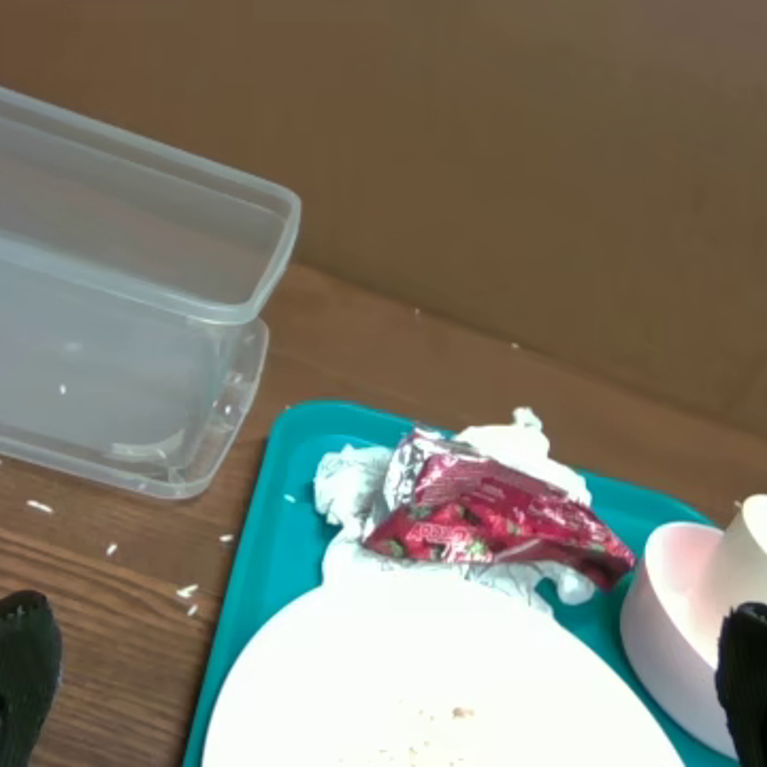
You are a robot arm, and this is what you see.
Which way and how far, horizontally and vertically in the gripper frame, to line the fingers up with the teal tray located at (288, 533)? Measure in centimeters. 5.0 centimetres left / 13.7 centimetres down.
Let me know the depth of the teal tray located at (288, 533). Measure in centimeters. 33.2 centimetres.
